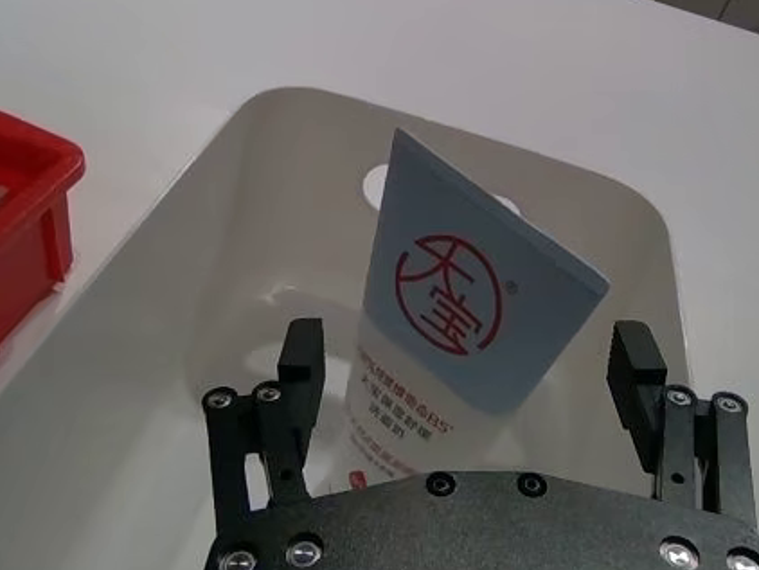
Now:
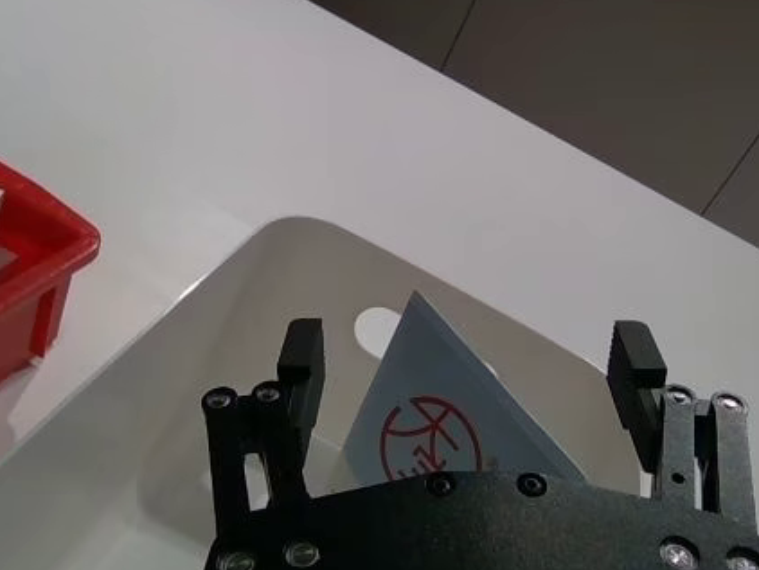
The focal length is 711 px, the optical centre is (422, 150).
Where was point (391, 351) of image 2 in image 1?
[386, 202]
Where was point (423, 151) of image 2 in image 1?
[412, 8]
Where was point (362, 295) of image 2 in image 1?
[363, 155]
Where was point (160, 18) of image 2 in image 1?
out of view
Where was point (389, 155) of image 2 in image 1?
[377, 18]
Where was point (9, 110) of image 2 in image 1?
out of view
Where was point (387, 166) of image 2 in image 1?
[377, 29]
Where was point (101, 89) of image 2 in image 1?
[64, 10]
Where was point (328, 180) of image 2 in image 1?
[318, 56]
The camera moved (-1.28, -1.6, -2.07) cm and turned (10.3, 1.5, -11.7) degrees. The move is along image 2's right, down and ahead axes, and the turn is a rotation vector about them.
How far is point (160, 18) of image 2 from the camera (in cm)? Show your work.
Match in image 1: out of view, so can't triangulate
Depth by eye: about 74.2 cm
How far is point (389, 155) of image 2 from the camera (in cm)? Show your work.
Match in image 1: (377, 18)
Lens distortion: small
With the camera's turn undone = (377, 18) rotated by (-10.3, -1.5, 11.7) degrees = (374, 138)
Shift in y = 138 - 155 = -17 px
Pixels from centre = 138 - 150 = -12 px
Depth = (focal length * move down - pixels from centre * move ahead) / shift = (711 * (-1.6) - (-12) * (-2.07)) / (-17) = (-1137.6 - 24.84) / (-17) = -1162.44 / (-17) = 68.4 cm
